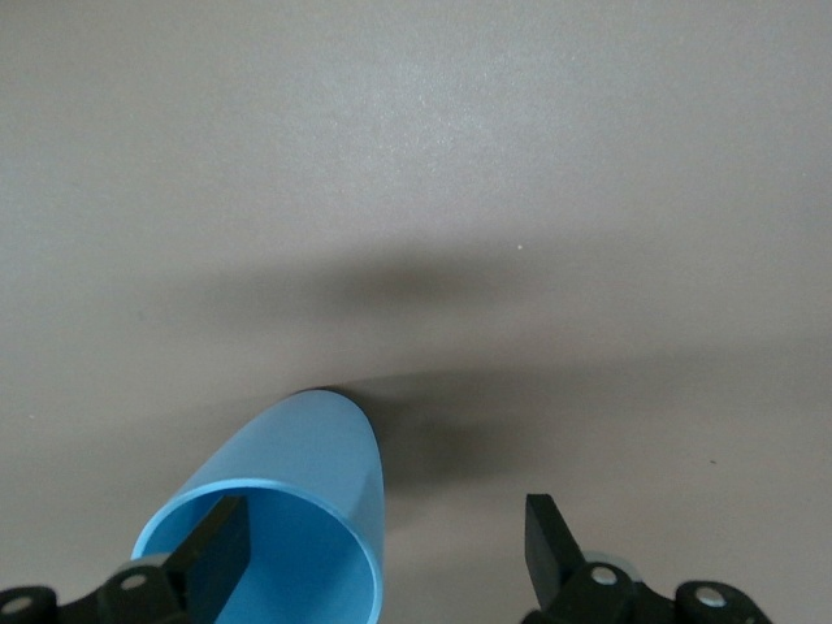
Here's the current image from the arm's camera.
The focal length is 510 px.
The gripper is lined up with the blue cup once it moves 0.03 m left and 0.01 m up.
